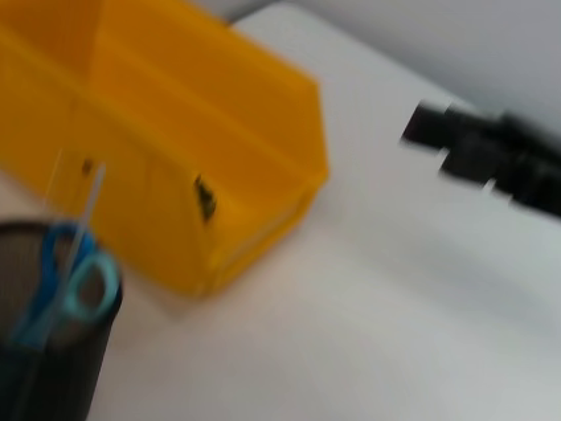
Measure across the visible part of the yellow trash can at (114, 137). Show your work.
Actual size ≈ 16.6 cm
Edge pixels: (67, 211), (197, 8)
Size in the image = √((197 - 67)² + (211 - 8)²) = 241 px
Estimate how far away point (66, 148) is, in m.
0.503
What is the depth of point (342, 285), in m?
0.570
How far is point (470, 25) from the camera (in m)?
0.814
